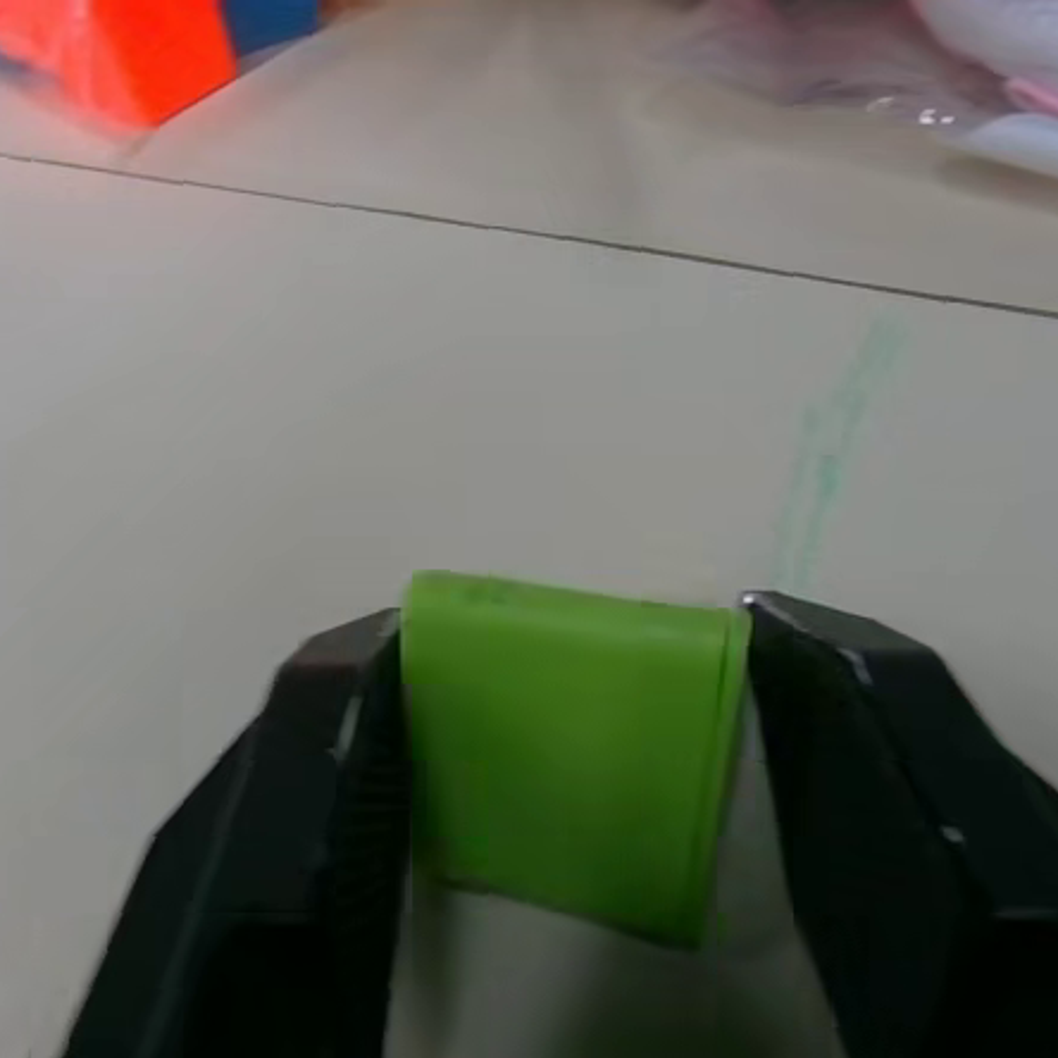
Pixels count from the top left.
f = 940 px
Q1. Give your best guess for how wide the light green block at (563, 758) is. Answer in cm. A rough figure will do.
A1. 3cm

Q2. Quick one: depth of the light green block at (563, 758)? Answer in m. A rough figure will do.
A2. 0.08m

